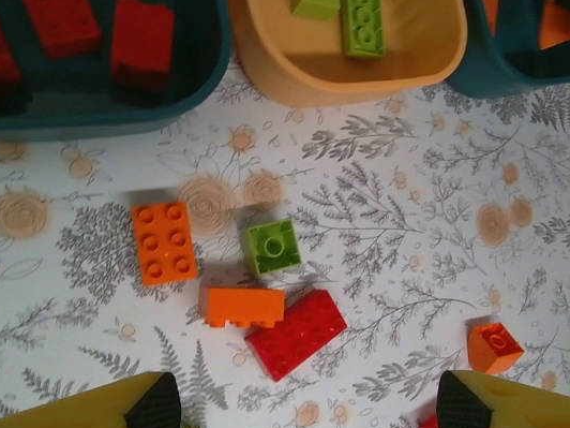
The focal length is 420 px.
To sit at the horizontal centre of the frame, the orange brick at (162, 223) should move right.
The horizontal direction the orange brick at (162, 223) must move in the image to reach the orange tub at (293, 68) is right.
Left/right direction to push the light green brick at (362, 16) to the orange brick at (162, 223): left.
